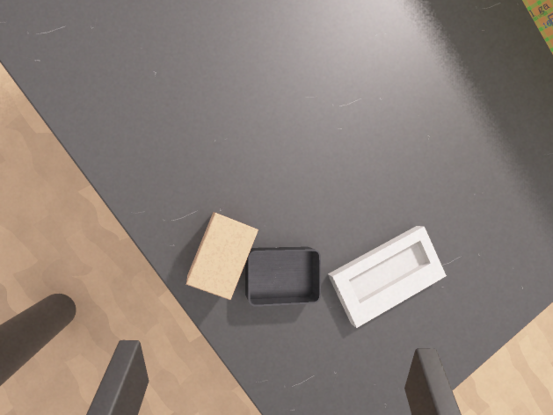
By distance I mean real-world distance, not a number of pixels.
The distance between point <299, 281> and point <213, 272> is 111 millimetres.
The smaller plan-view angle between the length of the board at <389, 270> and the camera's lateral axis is 26 deg.
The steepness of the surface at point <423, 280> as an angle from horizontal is 0 deg.
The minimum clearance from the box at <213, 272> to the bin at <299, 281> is 4 millimetres.
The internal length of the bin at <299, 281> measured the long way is 74 millimetres.
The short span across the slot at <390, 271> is 30 millimetres.
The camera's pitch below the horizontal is 79 deg.
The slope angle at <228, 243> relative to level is 0 deg.
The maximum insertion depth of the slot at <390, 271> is 11 millimetres.
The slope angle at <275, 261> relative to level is 0 deg.
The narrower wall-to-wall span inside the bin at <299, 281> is 54 millimetres.
